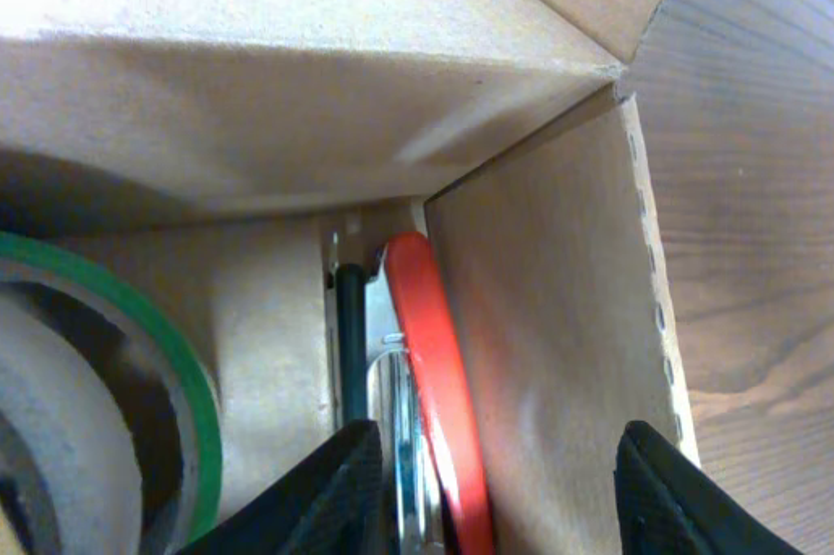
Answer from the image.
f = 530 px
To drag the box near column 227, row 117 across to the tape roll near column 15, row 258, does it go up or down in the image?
Down.

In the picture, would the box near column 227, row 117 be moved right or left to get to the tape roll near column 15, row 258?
Left.

